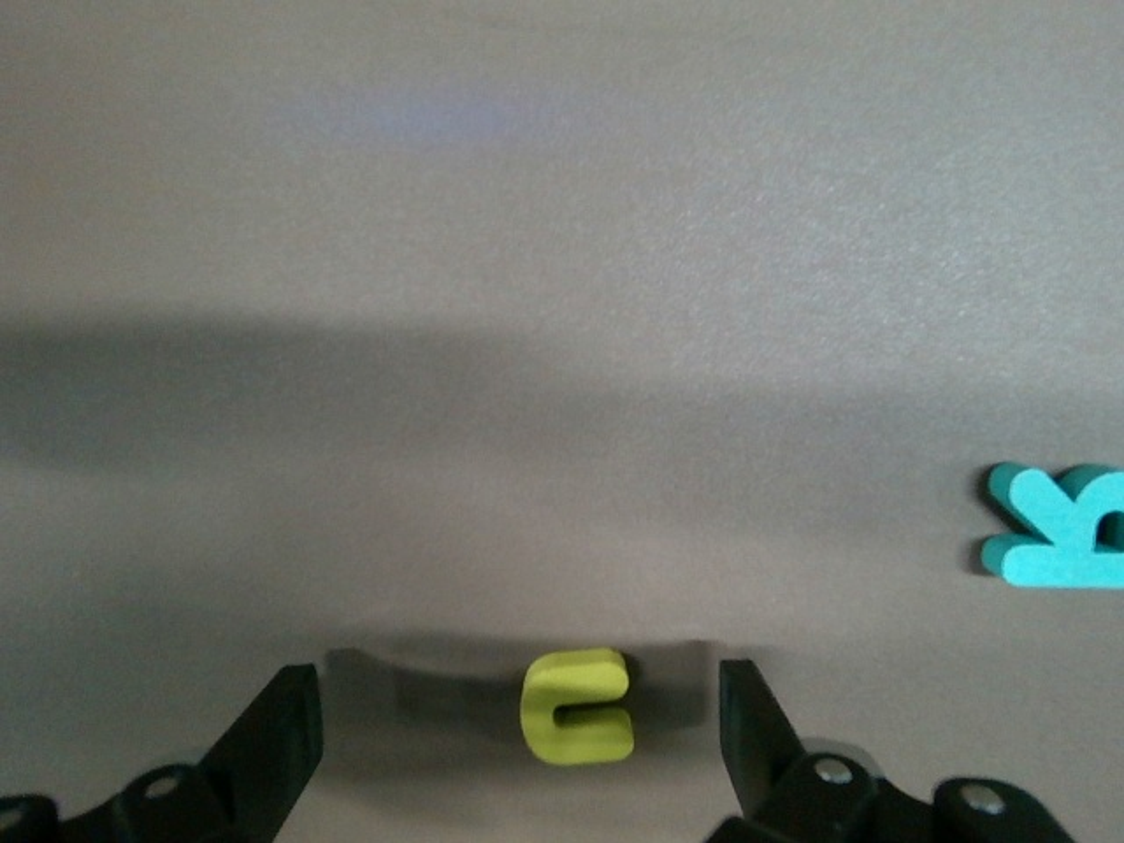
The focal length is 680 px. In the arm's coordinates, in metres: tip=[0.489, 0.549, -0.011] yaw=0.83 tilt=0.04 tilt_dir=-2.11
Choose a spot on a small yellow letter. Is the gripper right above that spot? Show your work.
Small yellow letter: pixel (578, 706)
Spot straight below the gripper: (521, 671)
Offset right in the picture ≈ 0.014 m
Offset up in the picture ≈ -0.003 m
Picture right, in the arm's axes = (cos(yaw), sin(yaw)) = (cos(0.83), sin(0.83)) = (0.675, 0.738)
Picture up, in the arm's axes = (-sin(yaw), cos(yaw)) = (-0.738, 0.675)
Move = offset right × picture right + offset up × picture up = 0.014 × (0.675, 0.738) + (-0.003) × (-0.738, 0.675) = (0.012, 0.008) m
New position = tip + move = (0.489, 0.549) + (0.012, 0.008) = (0.501, 0.557) m
Length of the move = √(0.012² + 0.008²) = 0.014 m
Lined up (within 0.02 m)? 0.014 < 0.02, so yes
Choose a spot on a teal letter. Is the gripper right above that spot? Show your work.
Teal letter: pixel (1059, 527)
Spot straight below the gripper: (521, 671)
Offset right in the picture ≈ 0.115 m
Offset up in the picture ≈ 0.039 m
Picture right, in the arm's axes = (cos(yaw), sin(yaw)) = (cos(0.83), sin(0.83)) = (0.675, 0.738)
Picture up, in the arm's axes = (-sin(yaw), cos(yaw)) = (-0.738, 0.675)
Move = offset right × picture right + offset up × picture up = 0.115 × (0.675, 0.738) + 0.039 × (-0.738, 0.675) = (0.049, 0.111) m
New position = tip + move = (0.489, 0.549) + (0.049, 0.111) = (0.538, 0.660) m
Length of the move = √(0.049² + 0.111²) = 0.121 m
Lined up (within 0.02 m)? 0.121 ≥ 0.02, so no
